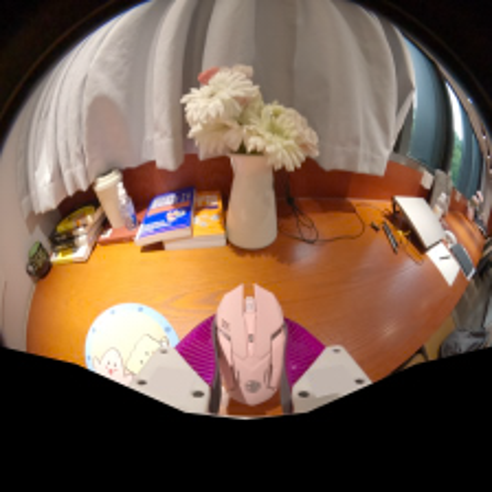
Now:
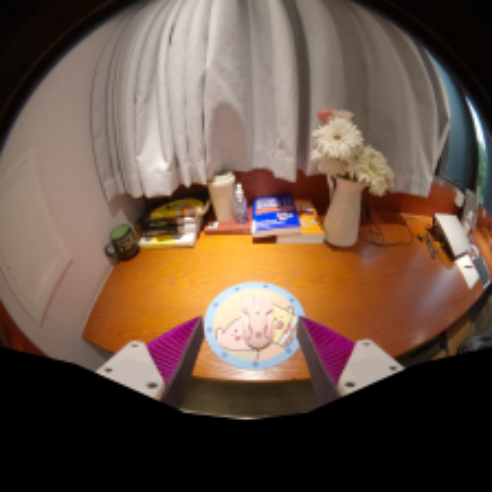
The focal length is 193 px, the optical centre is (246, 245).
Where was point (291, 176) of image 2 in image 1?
[169, 163]
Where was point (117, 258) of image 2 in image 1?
[36, 275]
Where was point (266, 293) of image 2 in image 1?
[140, 318]
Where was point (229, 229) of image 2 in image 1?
[119, 237]
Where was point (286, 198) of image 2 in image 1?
[186, 193]
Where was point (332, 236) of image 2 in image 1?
[236, 235]
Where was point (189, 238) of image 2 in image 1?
[82, 251]
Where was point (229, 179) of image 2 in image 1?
[111, 178]
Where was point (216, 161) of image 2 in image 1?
[96, 161]
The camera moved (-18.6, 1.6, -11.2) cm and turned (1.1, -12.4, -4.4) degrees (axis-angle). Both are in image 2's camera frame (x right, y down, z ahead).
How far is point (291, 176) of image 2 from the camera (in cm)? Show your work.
In image 1: (169, 163)
Lens distortion: too large to triangulate
Depth ≈ 48.7 cm
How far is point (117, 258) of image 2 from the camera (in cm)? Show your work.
In image 1: (36, 275)
Lens distortion: too large to triangulate
Depth ≈ 56.1 cm
